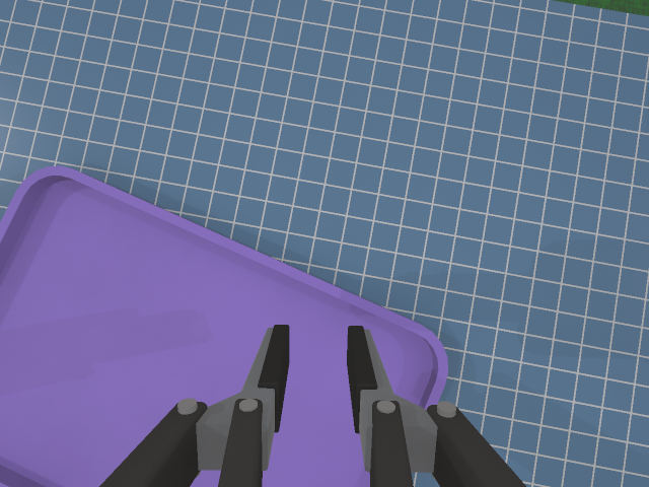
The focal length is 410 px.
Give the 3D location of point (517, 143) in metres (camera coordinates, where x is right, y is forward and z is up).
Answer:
(0.100, 0.214, 0.052)

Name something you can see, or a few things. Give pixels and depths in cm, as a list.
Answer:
- tray (169, 335): 20.5 cm

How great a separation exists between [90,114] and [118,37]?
1.74 inches

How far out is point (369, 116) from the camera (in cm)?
21.6

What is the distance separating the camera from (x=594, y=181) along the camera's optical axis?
21.2cm

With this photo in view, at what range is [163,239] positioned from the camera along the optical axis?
0.209 metres

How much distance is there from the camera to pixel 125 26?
22.1 centimetres

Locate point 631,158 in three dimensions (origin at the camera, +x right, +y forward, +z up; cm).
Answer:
(15.8, 21.2, 4.4)

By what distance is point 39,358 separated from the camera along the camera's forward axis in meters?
0.205

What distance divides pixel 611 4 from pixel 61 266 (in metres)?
1.172

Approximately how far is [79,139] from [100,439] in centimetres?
15.3

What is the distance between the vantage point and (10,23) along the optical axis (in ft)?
0.730

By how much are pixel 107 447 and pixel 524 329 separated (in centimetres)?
21.4

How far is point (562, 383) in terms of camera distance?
0.670ft

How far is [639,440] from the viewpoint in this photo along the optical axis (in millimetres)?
202
